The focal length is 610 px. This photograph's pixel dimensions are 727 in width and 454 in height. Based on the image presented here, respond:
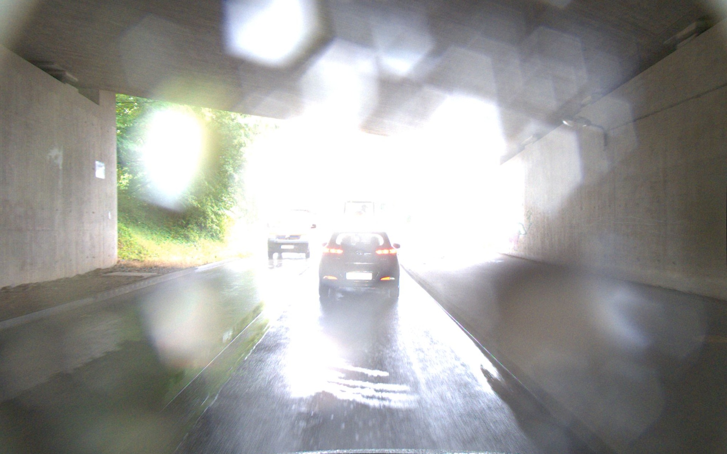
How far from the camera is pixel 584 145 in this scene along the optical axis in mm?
17623

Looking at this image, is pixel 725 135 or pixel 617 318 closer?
pixel 617 318

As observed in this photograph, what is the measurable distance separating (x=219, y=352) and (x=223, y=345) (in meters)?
0.45

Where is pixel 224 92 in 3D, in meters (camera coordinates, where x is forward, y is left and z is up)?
(17.81, 4.23, 3.65)

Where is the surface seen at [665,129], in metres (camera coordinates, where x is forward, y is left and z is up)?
(13.07, -6.33, 1.92)

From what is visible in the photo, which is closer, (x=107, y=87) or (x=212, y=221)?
(x=107, y=87)

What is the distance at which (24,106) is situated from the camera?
536 inches

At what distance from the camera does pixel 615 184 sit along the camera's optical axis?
1561 cm

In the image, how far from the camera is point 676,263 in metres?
12.7

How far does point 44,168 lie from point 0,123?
6.39 ft

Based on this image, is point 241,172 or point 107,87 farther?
point 241,172

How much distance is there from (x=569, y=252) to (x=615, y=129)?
4.64 metres

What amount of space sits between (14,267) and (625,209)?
1409 centimetres

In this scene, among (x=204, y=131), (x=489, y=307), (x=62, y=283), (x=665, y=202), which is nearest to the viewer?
(x=489, y=307)

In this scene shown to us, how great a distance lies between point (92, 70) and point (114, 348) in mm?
10619

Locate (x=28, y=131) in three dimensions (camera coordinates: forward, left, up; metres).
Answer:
(13.81, 7.69, 1.99)

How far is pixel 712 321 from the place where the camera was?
338 inches

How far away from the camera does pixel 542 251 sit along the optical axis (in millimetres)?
21784

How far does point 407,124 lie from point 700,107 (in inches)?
443

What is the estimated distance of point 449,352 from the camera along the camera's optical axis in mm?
7567

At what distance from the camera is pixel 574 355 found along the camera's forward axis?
21.9 ft

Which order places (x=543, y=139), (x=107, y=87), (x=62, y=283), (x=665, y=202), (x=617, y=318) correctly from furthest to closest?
1. (x=543, y=139)
2. (x=107, y=87)
3. (x=62, y=283)
4. (x=665, y=202)
5. (x=617, y=318)

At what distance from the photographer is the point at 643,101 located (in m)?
14.0
